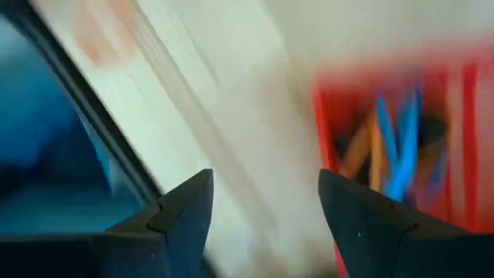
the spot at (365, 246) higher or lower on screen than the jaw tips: Lower.
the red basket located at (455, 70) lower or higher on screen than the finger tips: Higher.
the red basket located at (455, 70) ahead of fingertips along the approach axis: 9.7 centimeters.
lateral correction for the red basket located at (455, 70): Right.
